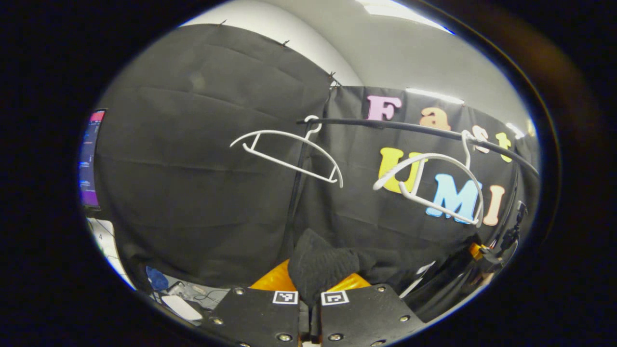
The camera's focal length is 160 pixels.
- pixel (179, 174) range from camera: 21.1 inches
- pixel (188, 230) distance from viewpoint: 22.9 inches
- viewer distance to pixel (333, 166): 43.3 inches
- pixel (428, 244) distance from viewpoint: 25.0 inches
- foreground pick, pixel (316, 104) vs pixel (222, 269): pixel (222, 269)
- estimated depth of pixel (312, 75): 42.2 inches
